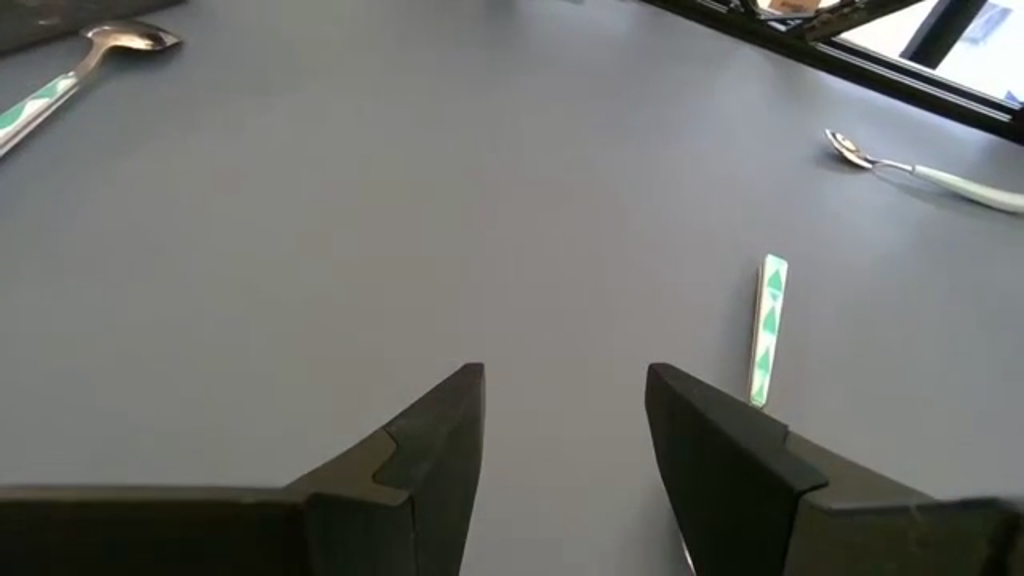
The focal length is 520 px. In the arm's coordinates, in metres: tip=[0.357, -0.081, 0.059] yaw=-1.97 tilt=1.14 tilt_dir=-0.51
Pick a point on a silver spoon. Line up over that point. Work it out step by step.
Silver spoon: pixel (997, 199)
Going straight down, the gripper lands at: (499, 499)
Gap right in the image ≈ 0.352 m
Gap up in the image ≈ 0.245 m
Image right, in the arm's axes = (cos(yaw), sin(yaw)) = (cos(-1.97), sin(-1.97)) = (-0.389, -0.921)
Image up, in the arm's axes = (-sin(yaw), cos(yaw)) = (0.921, -0.389)
Move = gap right · image right + gap up · image up = 0.352 · (-0.389, -0.921) + 0.245 · (0.921, -0.389) = (0.089, -0.419) m
Goal = tip + move = (0.357, -0.081) + (0.089, -0.419) = (0.446, -0.500) m
Distance to move = √(0.089² + (-0.419)²) = 0.428 m
Lined up before the move (within 0.02 m)? 0.428 ≥ 0.02, so no
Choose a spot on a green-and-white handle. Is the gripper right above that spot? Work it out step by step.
Green-and-white handle: pixel (37, 106)
Going straight down, the gripper lands at: (499, 499)
Gap right in the image ≈ -0.202 m
Gap up in the image ≈ 0.140 m
Image right, in the arm's axes = (cos(yaw), sin(yaw)) = (cos(-1.97), sin(-1.97)) = (-0.389, -0.921)
Image up, in the arm's axes = (-sin(yaw), cos(yaw)) = (0.921, -0.389)
Move = gap right · image right + gap up · image up = -0.202 · (-0.389, -0.921) + 0.140 · (0.921, -0.389) = (0.208, 0.132) m
Goal = tip + move = (0.357, -0.081) + (0.208, 0.132) = (0.565, 0.051) m
Distance to move = √(0.208² + 0.132²) = 0.246 m
Lined up (within 0.02 m)? 0.246 ≥ 0.02, so no
